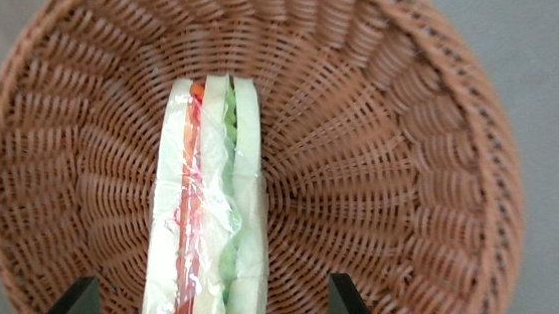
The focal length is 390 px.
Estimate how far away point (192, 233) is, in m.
0.170
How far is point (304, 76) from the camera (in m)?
0.232
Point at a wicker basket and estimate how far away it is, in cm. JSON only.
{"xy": [390, 157], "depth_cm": 23.0}
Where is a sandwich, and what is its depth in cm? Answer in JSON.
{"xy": [207, 273], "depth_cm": 15.9}
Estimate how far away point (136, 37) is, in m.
0.243
